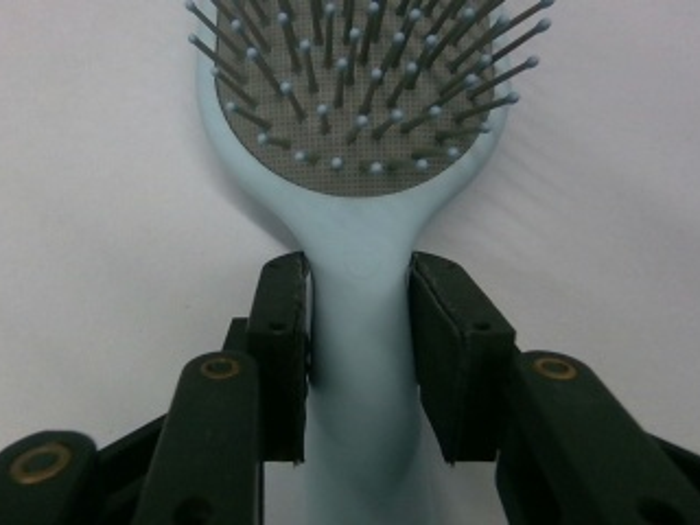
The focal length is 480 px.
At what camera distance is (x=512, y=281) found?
121mm

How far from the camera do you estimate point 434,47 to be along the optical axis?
0.280 ft

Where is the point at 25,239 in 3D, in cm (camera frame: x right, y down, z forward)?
(-8.1, -0.6, 11.2)

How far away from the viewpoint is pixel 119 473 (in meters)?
0.062

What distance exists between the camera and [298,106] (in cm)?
8.6

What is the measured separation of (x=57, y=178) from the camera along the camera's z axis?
4.52 inches

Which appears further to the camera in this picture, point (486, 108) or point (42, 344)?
point (42, 344)

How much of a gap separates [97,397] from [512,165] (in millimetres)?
117

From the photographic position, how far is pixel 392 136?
0.089 m

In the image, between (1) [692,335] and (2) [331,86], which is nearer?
(2) [331,86]

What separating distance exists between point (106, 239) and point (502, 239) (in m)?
0.099

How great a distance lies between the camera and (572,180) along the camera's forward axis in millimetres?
125

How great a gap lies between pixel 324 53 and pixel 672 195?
0.098 m

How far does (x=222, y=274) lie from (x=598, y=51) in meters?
0.115

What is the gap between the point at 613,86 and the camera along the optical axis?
5.10 inches

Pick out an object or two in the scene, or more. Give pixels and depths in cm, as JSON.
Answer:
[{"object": "hairbrush", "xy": [362, 165], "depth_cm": 8.9}]

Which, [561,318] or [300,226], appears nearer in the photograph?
[300,226]

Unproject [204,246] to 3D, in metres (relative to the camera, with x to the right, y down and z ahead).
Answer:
(-0.036, -0.004, 0.116)
